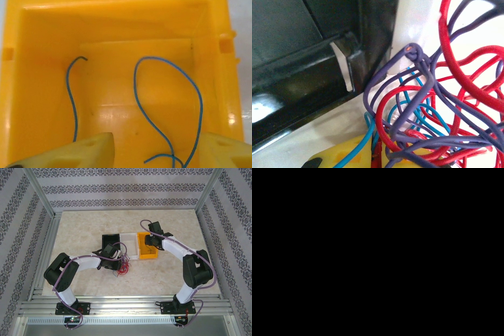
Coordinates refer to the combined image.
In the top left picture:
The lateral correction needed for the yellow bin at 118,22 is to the left.
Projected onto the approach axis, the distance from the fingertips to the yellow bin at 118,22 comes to 7cm.
